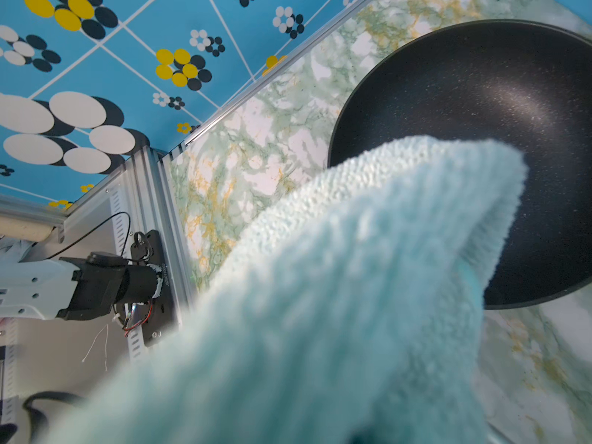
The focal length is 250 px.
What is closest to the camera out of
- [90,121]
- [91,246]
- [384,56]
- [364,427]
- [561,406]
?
[364,427]

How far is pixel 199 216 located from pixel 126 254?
0.591 ft

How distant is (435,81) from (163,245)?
0.540 m

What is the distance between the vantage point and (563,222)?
240mm

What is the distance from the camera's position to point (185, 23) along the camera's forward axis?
0.446 metres

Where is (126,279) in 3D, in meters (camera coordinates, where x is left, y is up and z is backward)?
(0.268, -0.086, -0.425)

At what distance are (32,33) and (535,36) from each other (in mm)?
672

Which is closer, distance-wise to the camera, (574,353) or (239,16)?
(574,353)

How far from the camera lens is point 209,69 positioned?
51.8 cm

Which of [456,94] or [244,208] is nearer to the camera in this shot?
[456,94]

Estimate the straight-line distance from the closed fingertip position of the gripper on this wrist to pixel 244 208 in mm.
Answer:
389

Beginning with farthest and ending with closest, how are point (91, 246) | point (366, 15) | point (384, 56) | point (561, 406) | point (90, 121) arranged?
point (91, 246), point (90, 121), point (366, 15), point (384, 56), point (561, 406)

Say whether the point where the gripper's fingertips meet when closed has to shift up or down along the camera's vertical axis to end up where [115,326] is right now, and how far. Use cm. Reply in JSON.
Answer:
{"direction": "down", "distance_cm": 13.7}

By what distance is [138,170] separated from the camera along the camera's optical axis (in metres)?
0.595

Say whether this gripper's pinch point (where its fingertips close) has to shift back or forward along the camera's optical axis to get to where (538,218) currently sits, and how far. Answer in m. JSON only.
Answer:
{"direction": "forward", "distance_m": 0.165}

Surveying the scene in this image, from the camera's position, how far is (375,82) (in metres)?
0.327

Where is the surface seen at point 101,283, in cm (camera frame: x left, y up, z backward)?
(26.7, -7.9, -37.1)

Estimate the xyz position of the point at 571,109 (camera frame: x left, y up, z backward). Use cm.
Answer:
(-31.0, 11.8, -24.8)

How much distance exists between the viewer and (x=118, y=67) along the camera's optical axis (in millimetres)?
467

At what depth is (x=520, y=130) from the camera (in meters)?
0.288

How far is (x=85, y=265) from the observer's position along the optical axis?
361mm

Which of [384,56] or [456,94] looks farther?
[384,56]

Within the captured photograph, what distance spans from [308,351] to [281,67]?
56.2cm

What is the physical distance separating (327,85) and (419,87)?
0.168 meters

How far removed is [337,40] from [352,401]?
54.4 centimetres

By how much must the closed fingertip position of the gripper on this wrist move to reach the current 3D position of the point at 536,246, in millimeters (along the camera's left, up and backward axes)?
(-255, 23, -153)

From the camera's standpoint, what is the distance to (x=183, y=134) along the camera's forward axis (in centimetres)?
61.4
